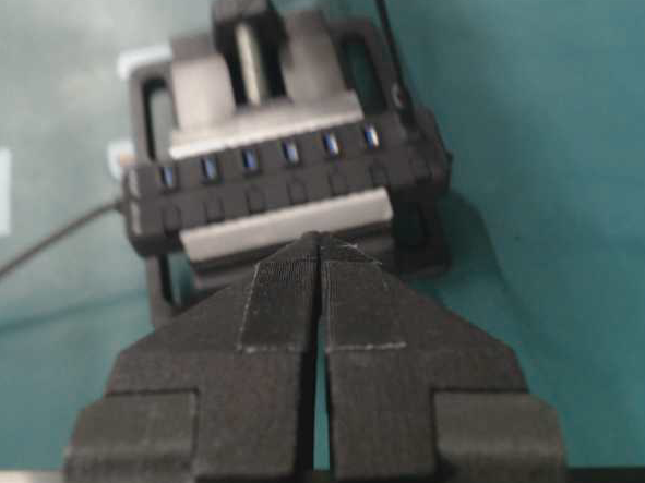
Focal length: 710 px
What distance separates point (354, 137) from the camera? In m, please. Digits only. 0.356
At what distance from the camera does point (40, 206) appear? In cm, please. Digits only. 41.5
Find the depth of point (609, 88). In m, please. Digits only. 0.432
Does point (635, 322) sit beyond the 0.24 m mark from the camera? yes
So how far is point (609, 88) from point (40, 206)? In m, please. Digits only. 0.348
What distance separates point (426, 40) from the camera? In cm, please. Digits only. 45.9
